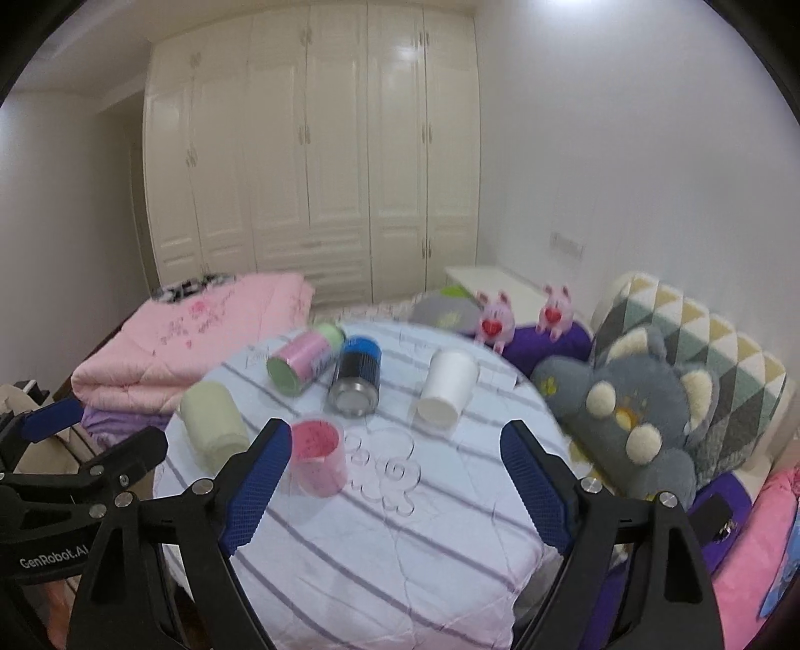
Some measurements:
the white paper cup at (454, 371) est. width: 6.2 cm.
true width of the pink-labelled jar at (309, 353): 6.6 cm.
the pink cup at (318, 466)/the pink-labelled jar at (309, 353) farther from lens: The pink-labelled jar.
